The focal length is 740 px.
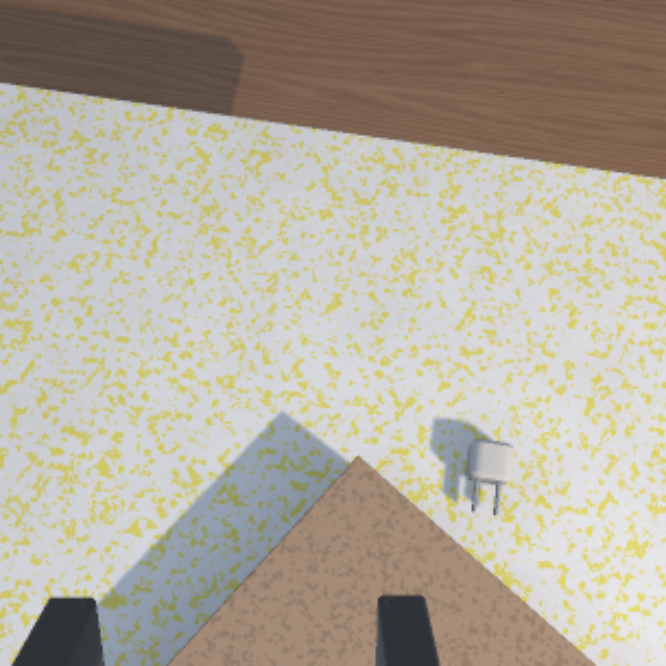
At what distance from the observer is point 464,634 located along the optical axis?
1.220ft

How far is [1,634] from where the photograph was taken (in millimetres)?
401

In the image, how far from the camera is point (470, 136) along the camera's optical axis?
1.42 m

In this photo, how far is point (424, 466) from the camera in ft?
1.44

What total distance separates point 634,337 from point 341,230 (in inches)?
7.81

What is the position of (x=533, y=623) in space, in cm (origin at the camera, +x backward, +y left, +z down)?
(-37.4, -10.5, 15.1)

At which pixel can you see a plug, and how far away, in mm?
[490, 466], 420 mm

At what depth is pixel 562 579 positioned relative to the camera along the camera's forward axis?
16.43 inches

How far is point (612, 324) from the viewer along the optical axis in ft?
1.56

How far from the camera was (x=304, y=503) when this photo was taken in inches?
16.96

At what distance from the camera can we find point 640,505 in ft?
1.42

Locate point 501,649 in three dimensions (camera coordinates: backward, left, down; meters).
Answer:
(-0.369, -0.087, 0.163)

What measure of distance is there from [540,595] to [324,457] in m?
0.15
